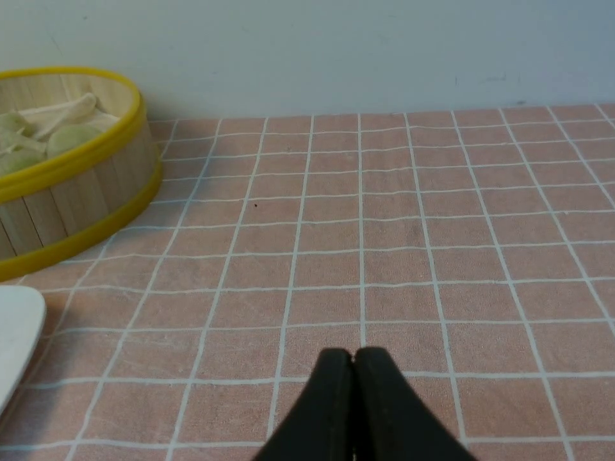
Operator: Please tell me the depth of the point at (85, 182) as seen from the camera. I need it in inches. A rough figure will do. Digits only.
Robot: 17
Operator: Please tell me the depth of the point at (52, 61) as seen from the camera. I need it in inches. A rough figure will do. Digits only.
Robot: 24
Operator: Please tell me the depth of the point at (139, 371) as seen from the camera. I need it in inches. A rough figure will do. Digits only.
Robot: 13
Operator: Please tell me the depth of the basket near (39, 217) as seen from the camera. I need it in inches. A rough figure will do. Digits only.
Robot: 16
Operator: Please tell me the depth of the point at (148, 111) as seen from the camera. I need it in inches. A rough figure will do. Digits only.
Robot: 25
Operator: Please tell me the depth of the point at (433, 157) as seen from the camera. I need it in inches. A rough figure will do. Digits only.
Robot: 20
